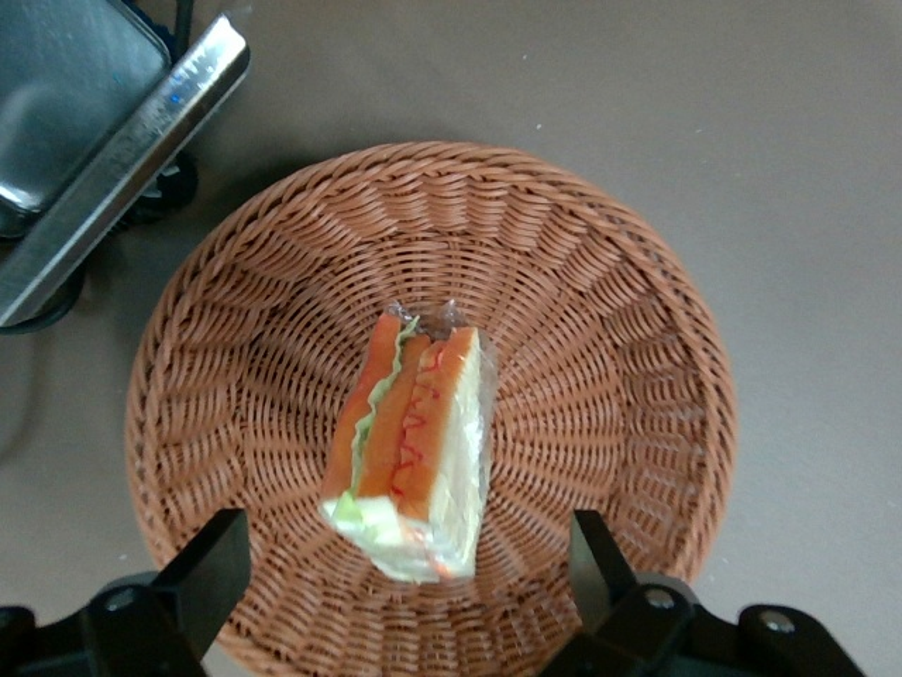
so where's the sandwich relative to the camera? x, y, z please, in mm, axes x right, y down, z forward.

[-17, 37, 202]

